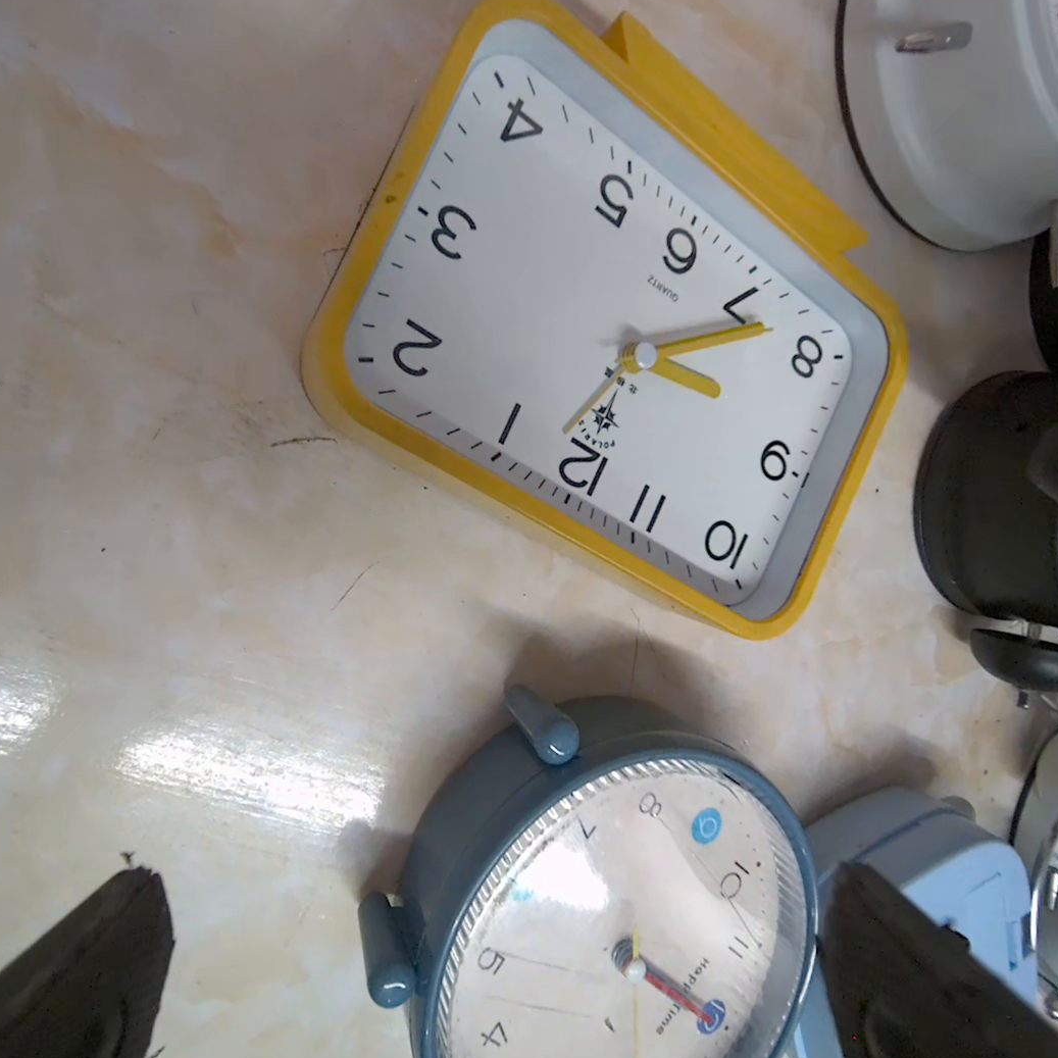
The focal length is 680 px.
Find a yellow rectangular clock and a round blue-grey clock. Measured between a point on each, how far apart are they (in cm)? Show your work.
Yellow rectangular clock: at (601, 331), depth ≈ 19.2 cm
Round blue-grey clock: at (594, 939), depth ≈ 18.8 cm
Gap in the image plane ≈ 15.8 cm
Depth gap = 19.2 - 18.8 = 0.4 cm
Total distance = √(gap in the image plane² + depth gap²) = √(15.8² + 0.4²) = 15.8 cm
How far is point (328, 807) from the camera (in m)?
0.191
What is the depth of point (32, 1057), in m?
0.075
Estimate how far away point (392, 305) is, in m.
0.175
